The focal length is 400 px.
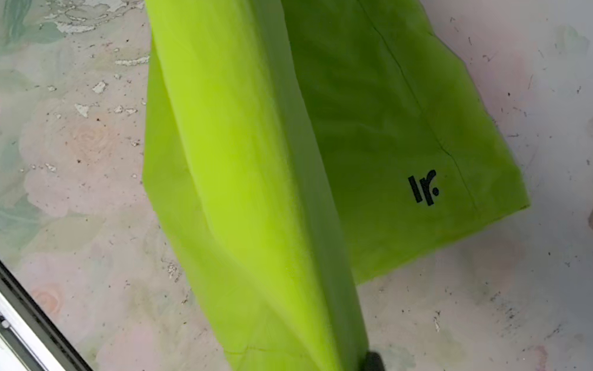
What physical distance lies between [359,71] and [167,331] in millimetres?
279

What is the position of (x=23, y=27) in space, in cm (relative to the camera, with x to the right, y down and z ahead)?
(-25.8, -14.4, 41.0)

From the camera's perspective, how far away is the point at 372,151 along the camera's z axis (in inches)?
14.65

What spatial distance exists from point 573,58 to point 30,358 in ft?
1.95

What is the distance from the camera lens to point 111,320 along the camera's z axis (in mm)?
368

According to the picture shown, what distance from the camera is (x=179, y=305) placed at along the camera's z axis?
0.37 metres

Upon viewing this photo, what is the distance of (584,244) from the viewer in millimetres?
374

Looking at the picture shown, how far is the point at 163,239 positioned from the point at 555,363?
372mm

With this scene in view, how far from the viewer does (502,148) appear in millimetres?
362

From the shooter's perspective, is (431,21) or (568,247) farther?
(431,21)

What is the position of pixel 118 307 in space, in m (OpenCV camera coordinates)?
(-0.145, 0.093, 0.370)

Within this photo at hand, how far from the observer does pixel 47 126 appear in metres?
0.39

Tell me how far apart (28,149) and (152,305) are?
17.3 cm

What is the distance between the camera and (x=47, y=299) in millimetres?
371

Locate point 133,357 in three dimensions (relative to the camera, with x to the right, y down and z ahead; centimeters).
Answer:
(-13.0, 12.9, 36.3)

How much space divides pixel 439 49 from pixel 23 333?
43.5 cm

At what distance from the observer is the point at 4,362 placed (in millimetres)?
365

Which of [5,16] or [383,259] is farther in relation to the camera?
[5,16]

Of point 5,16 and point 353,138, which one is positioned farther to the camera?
point 5,16

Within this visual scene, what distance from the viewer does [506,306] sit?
36.5cm

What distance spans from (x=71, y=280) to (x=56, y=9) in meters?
0.24
